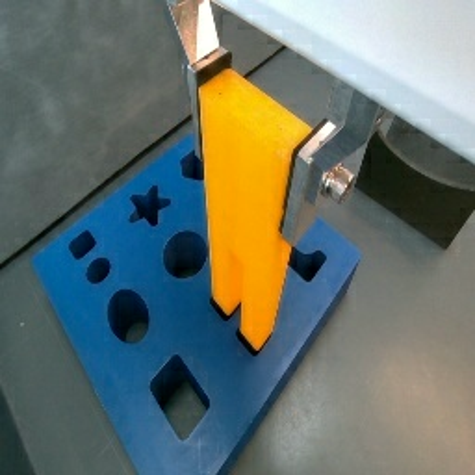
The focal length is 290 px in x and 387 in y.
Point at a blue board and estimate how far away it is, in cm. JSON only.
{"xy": [134, 268], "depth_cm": 27.5}
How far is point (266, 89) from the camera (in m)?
0.501
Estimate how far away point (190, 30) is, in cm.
12.8
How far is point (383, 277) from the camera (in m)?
0.319
